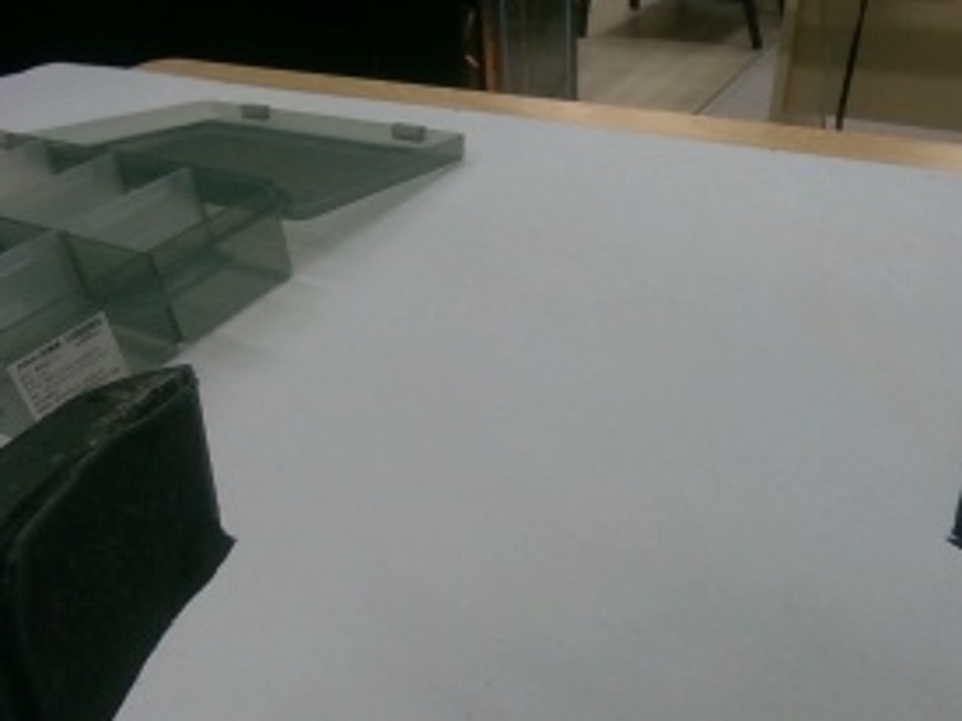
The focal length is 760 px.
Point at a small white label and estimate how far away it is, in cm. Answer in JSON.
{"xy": [75, 362], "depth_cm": 24.5}
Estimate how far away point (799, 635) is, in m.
0.176
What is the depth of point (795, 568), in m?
0.192
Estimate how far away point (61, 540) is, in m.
0.063
